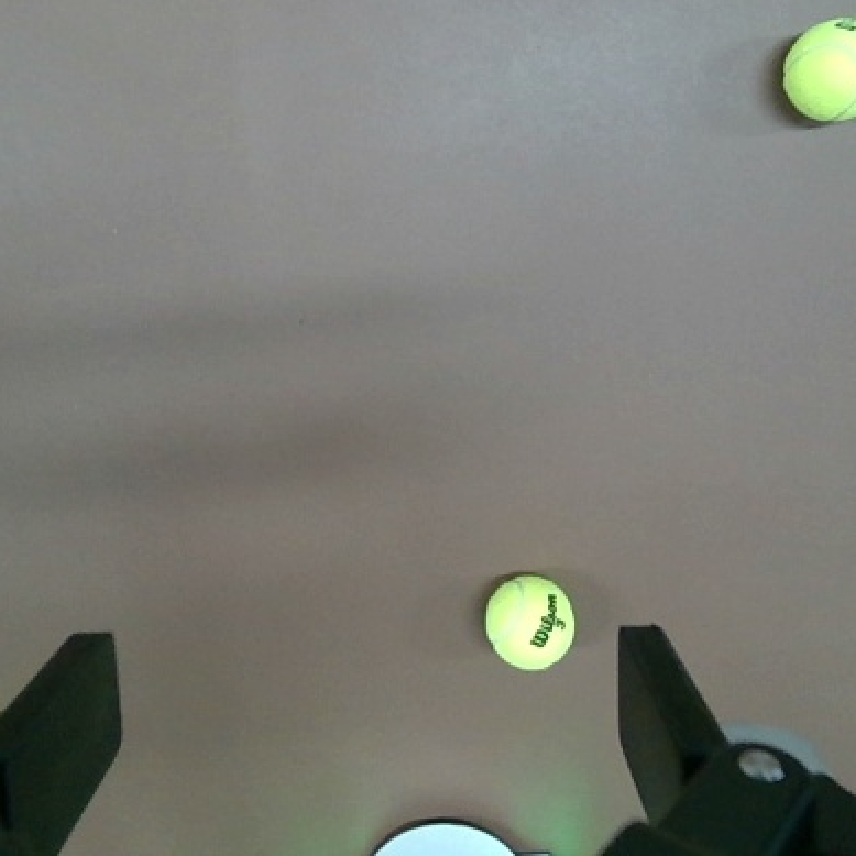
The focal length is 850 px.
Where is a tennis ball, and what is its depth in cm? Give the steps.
Position in the image: (839, 69)
Endpoints: (838, 18), (838, 119)
Size in the image = 119 - 18 = 101 px
Real size ≈ 6.4 cm
Depth = focal length · real size / size in the image = 850 · 6.4 / 101 = 53.9 cm
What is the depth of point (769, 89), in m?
0.60
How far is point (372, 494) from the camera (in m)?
0.67
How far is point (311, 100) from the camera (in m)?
0.61
